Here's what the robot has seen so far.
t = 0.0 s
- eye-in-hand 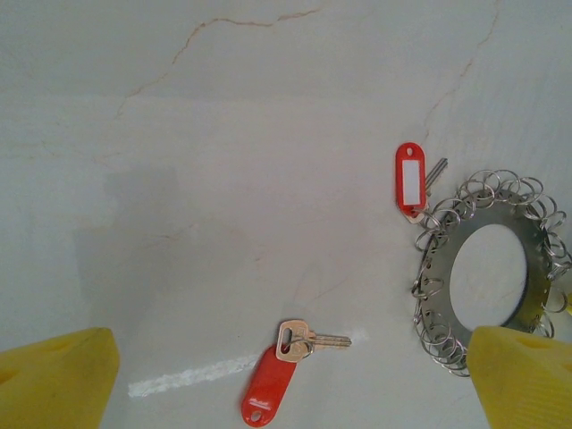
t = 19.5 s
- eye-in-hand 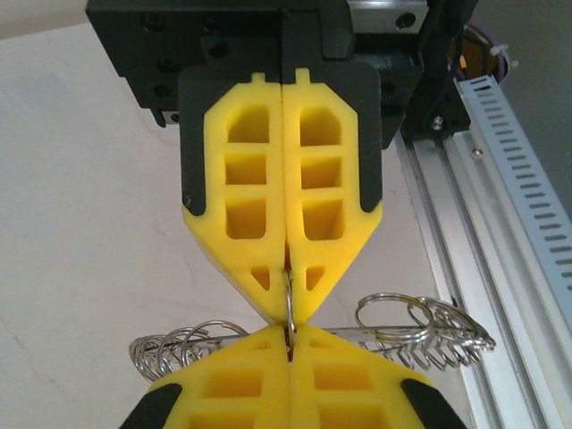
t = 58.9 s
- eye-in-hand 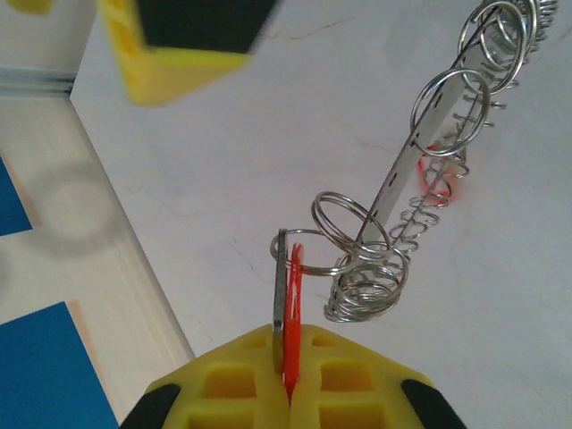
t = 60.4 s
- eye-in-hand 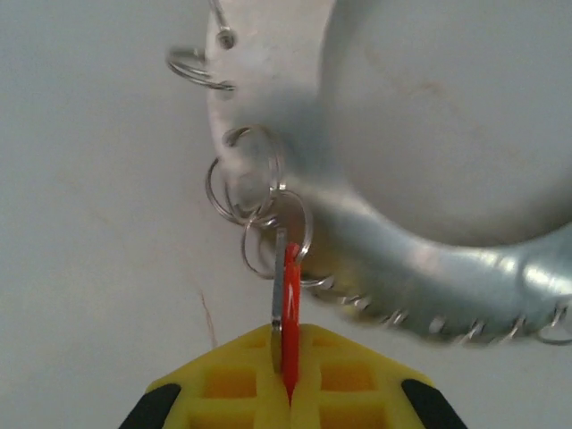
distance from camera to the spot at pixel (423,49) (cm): 10
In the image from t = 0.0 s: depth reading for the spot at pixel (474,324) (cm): 27
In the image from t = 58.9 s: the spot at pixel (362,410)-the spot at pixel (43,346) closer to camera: spot at pixel (362,410)
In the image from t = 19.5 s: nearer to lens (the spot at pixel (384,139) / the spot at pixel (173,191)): spot at pixel (384,139)
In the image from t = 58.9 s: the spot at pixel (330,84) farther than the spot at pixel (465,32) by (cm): 9
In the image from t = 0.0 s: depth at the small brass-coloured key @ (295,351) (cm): 21
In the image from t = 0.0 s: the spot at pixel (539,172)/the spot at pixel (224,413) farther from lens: spot at pixel (539,172)
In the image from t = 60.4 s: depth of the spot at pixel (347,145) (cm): 11
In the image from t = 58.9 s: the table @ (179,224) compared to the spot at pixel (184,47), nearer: spot at pixel (184,47)
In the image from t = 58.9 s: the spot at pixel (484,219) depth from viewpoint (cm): 26
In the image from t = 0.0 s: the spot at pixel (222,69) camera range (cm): 18
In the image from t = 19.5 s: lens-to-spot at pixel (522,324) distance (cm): 28
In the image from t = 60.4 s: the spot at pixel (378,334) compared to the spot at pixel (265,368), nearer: spot at pixel (265,368)
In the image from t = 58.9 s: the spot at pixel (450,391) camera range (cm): 30
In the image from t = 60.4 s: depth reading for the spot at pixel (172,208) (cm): 13
